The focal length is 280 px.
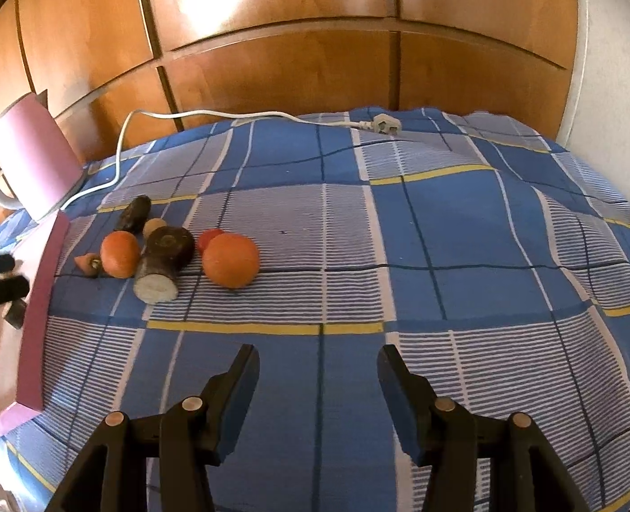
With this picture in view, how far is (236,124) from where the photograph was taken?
365 millimetres

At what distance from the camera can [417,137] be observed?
0.324 m

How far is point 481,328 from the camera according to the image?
14.5 cm

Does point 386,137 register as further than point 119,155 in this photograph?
No

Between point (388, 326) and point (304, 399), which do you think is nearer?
point (304, 399)

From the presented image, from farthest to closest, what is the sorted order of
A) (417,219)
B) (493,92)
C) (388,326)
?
(493,92), (417,219), (388,326)

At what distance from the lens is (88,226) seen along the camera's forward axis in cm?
26.5

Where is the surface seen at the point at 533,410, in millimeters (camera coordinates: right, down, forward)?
(127, 86, 102)

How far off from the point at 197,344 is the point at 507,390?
0.190 meters

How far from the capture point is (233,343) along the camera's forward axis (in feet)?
0.507

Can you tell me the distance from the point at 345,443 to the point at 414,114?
44.6cm

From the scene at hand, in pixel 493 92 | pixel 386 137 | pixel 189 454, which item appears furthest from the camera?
pixel 493 92

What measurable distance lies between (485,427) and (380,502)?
68 mm

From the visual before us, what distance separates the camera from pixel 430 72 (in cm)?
35.1

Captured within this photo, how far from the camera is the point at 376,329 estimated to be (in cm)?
15.4

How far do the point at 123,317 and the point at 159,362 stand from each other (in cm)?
5.9

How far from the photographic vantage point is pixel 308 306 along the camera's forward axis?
16.9cm

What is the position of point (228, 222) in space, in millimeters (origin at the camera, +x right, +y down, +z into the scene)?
(-76, -30, 235)

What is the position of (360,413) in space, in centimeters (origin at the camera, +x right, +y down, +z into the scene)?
(2.3, 7.8, 12.0)

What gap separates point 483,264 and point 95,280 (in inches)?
13.25

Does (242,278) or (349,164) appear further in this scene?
(349,164)

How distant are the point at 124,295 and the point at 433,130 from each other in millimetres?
416

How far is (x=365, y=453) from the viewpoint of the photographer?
0.105 metres
